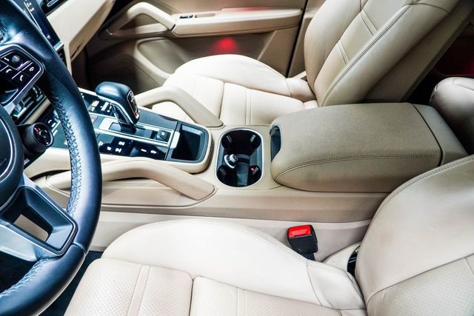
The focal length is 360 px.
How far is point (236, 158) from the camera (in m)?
0.687
